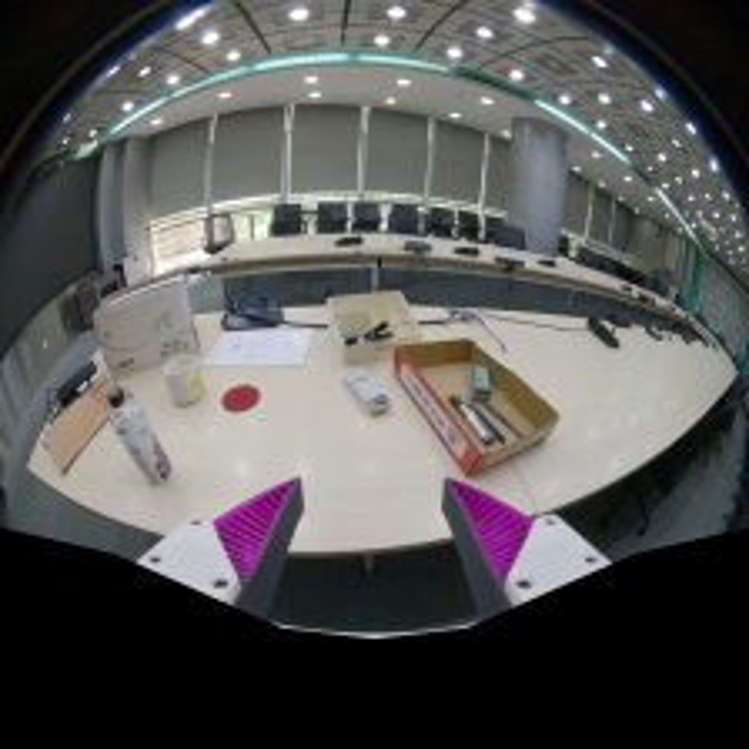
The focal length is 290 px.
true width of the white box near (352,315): 217mm
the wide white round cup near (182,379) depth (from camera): 531mm
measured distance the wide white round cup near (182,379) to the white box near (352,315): 466mm
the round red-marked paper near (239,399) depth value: 600mm
